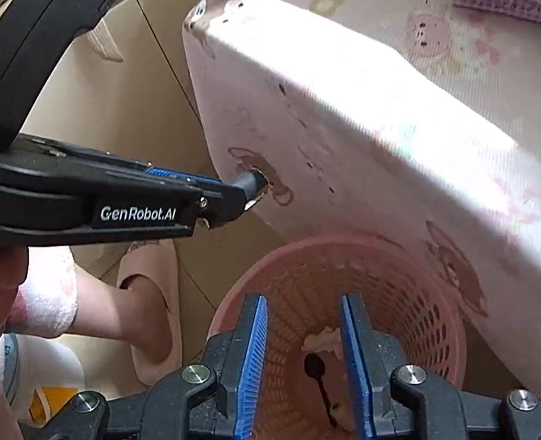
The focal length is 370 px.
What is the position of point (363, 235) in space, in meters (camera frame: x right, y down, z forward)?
(0.093, 0.016, 0.366)

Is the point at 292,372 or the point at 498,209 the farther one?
the point at 292,372

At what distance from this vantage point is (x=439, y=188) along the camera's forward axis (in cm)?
14.2

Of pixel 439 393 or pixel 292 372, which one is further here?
pixel 292 372

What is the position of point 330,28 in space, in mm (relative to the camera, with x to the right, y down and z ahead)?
(36, -121, 209)

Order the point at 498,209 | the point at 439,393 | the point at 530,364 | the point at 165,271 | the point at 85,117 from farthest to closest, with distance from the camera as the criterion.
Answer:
the point at 165,271 > the point at 85,117 > the point at 530,364 > the point at 498,209 > the point at 439,393

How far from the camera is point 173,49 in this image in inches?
18.61

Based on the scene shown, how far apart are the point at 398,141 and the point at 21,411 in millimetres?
629

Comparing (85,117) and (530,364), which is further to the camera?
(85,117)

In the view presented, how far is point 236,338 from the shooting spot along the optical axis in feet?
0.317

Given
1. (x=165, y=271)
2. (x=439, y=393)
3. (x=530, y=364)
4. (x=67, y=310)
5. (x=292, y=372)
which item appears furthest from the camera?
(x=165, y=271)

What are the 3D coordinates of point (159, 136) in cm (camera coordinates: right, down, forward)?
(-17.8, -13.1, 56.0)

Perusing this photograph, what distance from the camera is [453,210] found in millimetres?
140

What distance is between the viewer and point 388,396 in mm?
72

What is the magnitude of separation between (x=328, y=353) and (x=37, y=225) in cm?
49.2

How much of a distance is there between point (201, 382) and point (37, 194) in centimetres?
6.2

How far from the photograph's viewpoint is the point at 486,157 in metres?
0.141

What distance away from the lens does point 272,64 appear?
20.1 cm

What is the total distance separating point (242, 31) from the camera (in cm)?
22.7

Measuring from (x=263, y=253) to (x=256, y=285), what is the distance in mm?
247

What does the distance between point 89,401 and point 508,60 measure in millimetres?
242

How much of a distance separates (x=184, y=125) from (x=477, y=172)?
0.513 metres

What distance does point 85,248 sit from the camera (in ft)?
1.987
